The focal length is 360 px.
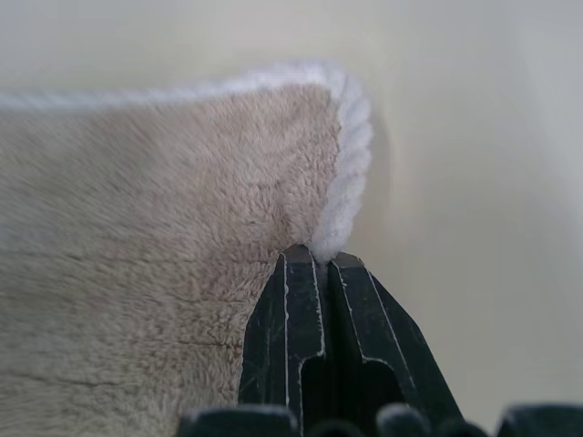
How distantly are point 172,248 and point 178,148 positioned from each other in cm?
3.2

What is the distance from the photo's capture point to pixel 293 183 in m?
0.10

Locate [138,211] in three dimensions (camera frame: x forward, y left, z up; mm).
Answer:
(104, 43, 2)

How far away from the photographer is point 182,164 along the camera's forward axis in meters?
0.11

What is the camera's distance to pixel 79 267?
99 millimetres

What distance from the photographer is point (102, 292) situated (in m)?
0.10

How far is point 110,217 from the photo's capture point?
10.4cm

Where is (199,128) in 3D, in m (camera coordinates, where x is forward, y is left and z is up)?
(0.113, 0.027, 0.028)

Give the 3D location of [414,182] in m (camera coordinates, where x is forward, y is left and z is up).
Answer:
(0.125, -0.044, 0.012)

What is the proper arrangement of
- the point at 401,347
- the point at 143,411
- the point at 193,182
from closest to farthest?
the point at 401,347, the point at 143,411, the point at 193,182

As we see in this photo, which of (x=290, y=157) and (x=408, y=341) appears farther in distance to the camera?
(x=290, y=157)

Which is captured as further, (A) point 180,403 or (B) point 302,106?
(B) point 302,106

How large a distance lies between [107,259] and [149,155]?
34mm

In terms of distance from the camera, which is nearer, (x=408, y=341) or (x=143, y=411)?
(x=408, y=341)

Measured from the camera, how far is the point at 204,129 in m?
0.11

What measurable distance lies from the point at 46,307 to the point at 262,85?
3.51 inches

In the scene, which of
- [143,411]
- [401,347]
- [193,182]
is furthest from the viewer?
[193,182]

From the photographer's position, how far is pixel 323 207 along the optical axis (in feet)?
0.32

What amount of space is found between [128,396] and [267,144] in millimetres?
76

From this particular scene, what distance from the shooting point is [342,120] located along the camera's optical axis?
0.11 metres

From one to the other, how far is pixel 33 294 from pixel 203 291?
47 millimetres

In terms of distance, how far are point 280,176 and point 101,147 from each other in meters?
0.06

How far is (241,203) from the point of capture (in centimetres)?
10.3
